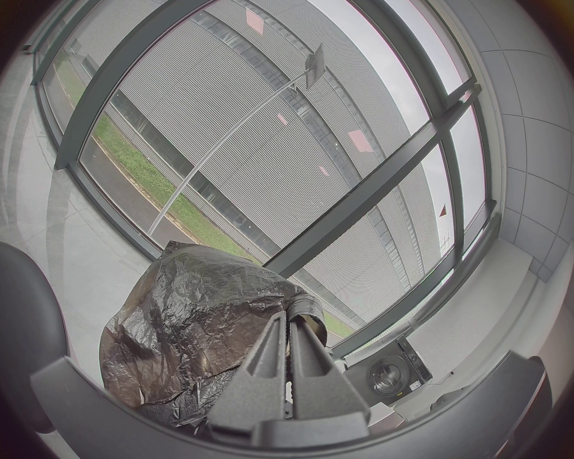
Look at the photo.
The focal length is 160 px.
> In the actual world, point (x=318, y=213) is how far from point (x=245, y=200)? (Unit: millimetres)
404 millimeters
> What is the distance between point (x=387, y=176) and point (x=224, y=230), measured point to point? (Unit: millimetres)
941 millimeters
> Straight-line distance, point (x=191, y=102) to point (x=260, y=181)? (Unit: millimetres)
518 millimeters
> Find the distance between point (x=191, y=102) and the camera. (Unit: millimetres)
552 millimeters
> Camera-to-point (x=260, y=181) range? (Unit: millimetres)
775 millimeters
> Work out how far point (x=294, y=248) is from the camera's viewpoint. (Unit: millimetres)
900 millimeters
